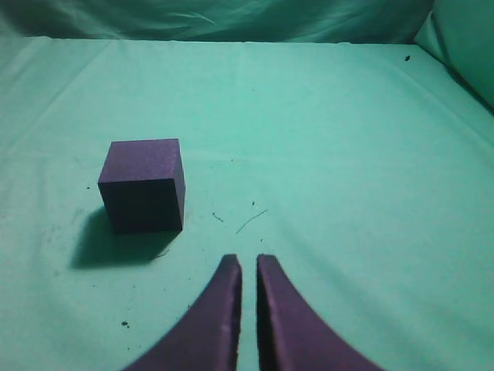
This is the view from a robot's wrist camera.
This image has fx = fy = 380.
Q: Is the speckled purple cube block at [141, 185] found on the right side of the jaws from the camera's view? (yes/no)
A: no
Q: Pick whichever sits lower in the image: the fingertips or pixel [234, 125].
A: the fingertips
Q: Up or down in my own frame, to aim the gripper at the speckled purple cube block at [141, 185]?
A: down
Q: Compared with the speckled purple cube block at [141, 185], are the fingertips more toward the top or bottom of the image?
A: bottom
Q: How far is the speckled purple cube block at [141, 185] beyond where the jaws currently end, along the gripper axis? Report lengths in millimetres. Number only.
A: 154
